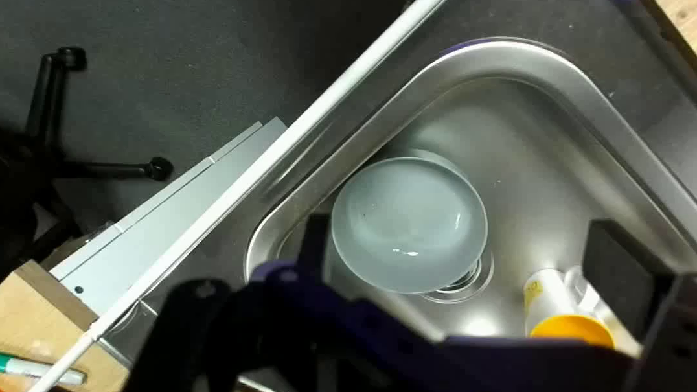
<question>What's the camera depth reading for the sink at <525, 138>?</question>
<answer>Depth: 0.546 m.</answer>
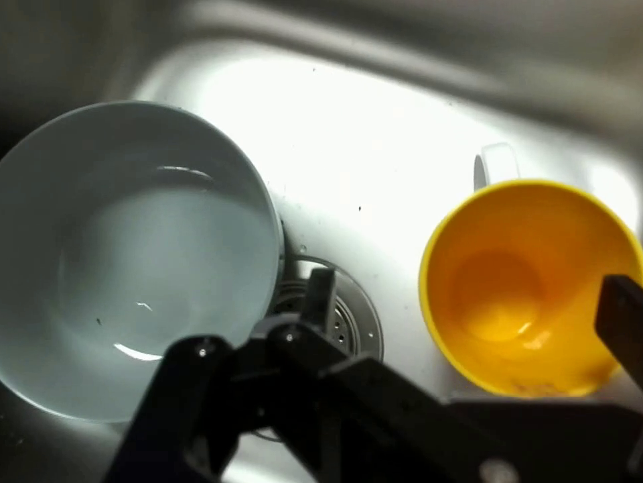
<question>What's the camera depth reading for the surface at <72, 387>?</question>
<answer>Depth: 0.295 m.</answer>
